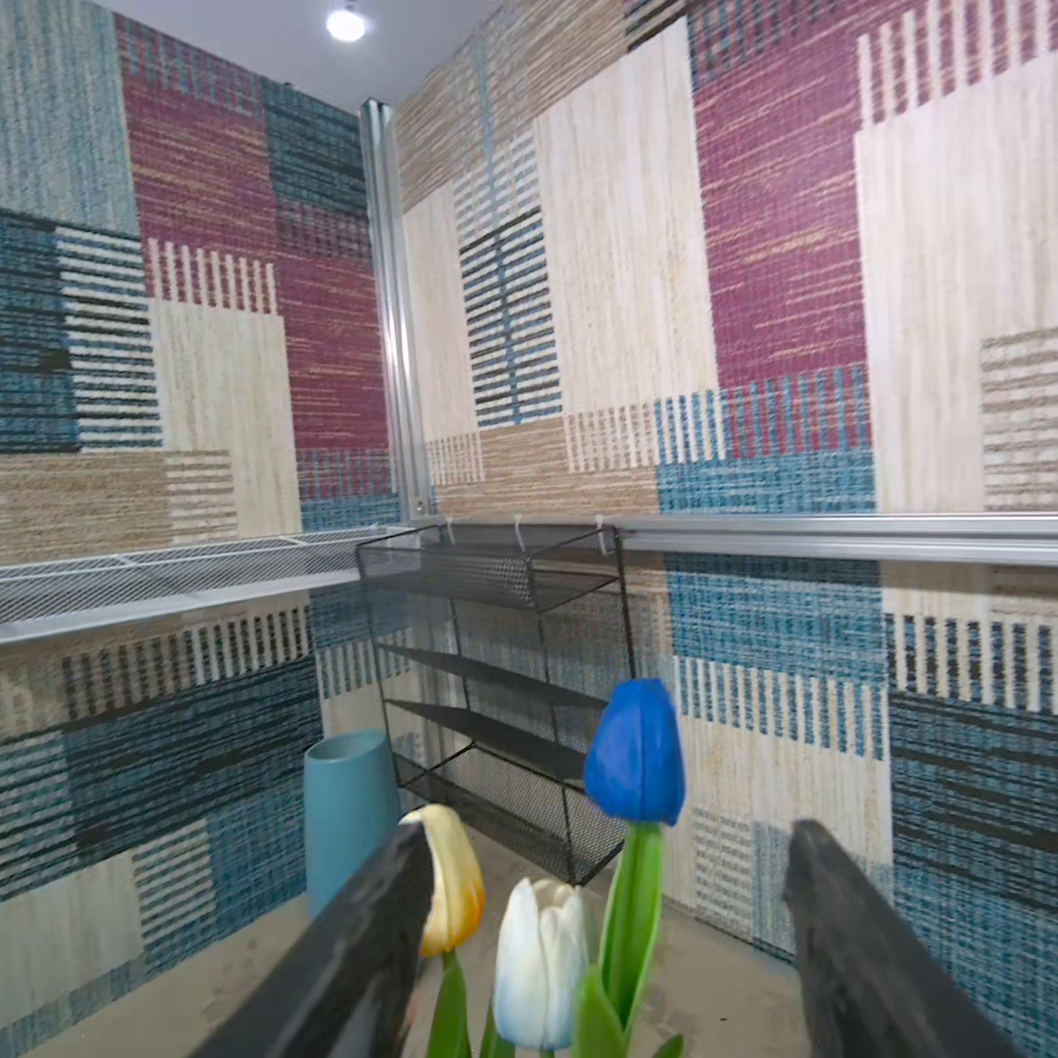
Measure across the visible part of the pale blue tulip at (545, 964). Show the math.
Actual size ≈ 2.8 cm
Opposite edges: (496, 960), (586, 969)
Size in pixels = √((586 − 496)² + (969 − 960)²) = 90 px
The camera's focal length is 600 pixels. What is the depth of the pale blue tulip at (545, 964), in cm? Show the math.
Depth = focal length × actual size ÷ size in pixels = 600 × 2.8 ÷ 90 = 18.7 cm
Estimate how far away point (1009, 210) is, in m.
0.396
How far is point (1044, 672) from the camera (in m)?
0.425
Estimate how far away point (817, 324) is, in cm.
48.6
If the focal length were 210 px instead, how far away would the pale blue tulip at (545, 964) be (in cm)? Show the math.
Depth = focal length × actual size ÷ size in pixels = 210 × 2.8 ÷ 90 = 6.5 cm
